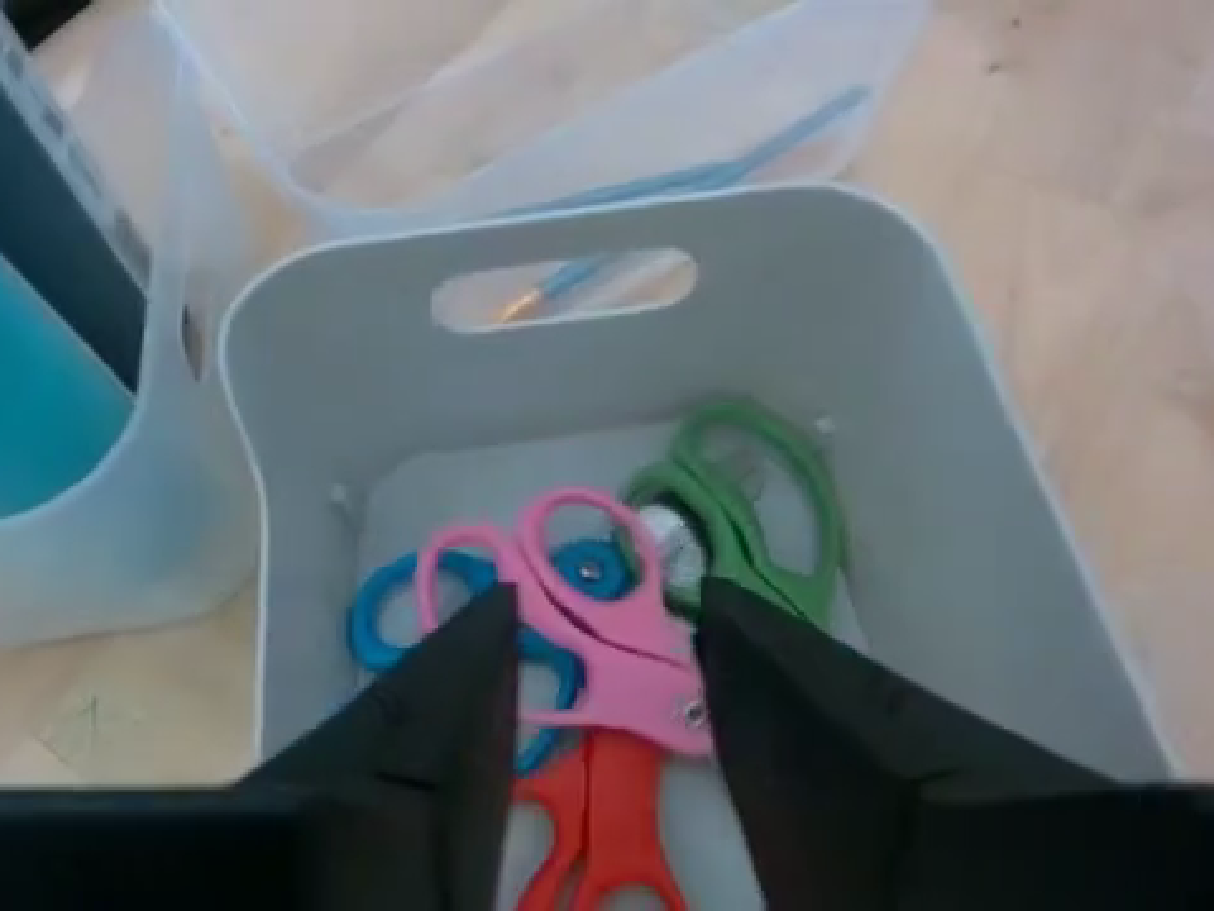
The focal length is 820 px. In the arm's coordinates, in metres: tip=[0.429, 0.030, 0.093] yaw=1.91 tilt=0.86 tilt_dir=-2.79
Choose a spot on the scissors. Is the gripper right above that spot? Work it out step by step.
Scissors: at (689, 497)
Spot straight below the gripper: (578, 730)
Gap right in the image ~ 0.029 m
Gap up in the image ~ 0.056 m
Image right, in the arm's axes = (cos(yaw), sin(yaw)) = (cos(1.91), sin(1.91)) = (-0.333, 0.943)
Image up, in the arm's axes = (-sin(yaw), cos(yaw)) = (-0.943, -0.333)
Move = gap right * image right + gap up * image up = 0.029 * (-0.333, 0.943) + 0.056 * (-0.943, -0.333) = (-0.062, 0.009) m
Goal = tip + move = (0.429, 0.030) + (-0.062, 0.009) = (0.367, 0.039) m
Distance to move = sqrt((-0.062)**2 + 0.009**2) = 0.063 m
Lined up (within 0.02 m)? 0.063 >= 0.02, so no
